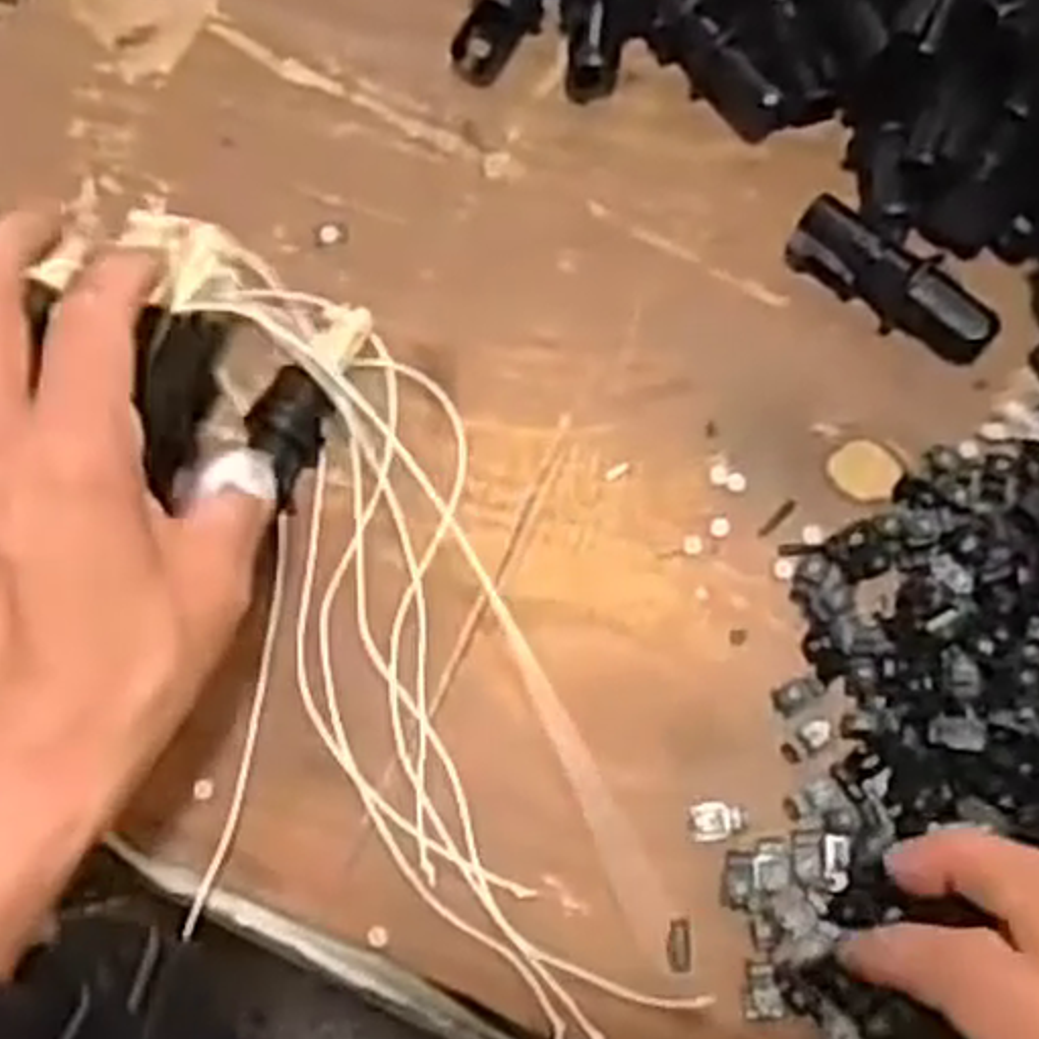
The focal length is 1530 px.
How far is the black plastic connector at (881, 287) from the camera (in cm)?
46.0
